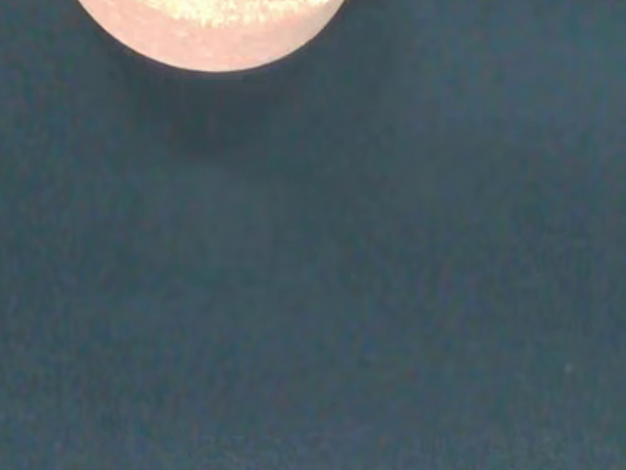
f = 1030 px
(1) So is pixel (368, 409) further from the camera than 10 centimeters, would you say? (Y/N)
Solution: Y
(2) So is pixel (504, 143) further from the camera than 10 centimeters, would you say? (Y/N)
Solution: Y
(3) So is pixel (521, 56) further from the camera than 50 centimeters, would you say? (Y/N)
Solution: N
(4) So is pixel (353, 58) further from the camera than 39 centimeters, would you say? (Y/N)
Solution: N
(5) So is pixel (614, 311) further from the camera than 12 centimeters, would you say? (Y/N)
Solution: Y
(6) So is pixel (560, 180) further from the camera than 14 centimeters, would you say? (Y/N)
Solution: Y
